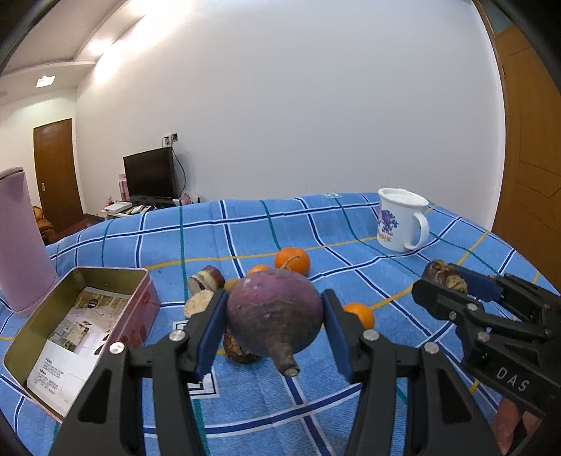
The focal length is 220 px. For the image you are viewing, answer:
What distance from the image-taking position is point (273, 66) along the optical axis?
41.41 inches

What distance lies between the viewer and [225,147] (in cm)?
141.0

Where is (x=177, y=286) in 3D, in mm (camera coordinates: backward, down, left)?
(-261, 62, 129)

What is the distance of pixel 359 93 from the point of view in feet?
3.137

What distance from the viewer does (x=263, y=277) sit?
0.102 meters

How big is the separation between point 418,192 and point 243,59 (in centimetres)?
144.6

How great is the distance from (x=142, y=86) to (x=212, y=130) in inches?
44.72

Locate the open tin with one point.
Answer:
(75,329)

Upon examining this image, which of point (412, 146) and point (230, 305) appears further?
point (412, 146)

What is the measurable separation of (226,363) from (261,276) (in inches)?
4.56

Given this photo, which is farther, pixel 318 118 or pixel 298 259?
pixel 318 118

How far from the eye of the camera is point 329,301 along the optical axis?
102mm

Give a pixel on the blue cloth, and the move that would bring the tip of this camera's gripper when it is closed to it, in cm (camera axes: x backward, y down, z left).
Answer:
(351, 225), offset (-27.1, -6.3, -15.0)

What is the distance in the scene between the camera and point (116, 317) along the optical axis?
19.5cm

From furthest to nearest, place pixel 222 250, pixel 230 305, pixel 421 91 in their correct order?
pixel 421 91 → pixel 222 250 → pixel 230 305

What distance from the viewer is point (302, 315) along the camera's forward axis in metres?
0.093

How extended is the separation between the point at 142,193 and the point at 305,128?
1.582 m

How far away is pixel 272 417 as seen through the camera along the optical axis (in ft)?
0.383

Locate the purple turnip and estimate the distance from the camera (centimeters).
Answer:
(273, 312), 9.1 centimeters

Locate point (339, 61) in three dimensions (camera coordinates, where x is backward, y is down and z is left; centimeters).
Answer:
(-90.3, -106.2, -38.7)
